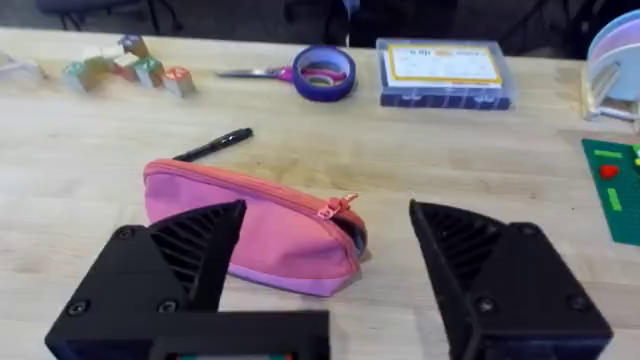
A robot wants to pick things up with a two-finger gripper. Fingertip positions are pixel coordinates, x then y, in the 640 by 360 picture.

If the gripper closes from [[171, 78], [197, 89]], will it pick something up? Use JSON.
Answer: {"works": true}

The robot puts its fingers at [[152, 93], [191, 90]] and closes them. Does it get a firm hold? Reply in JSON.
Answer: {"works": false, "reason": "slips"}

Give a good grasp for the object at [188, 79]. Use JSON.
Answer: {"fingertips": [[161, 86], [199, 84]]}

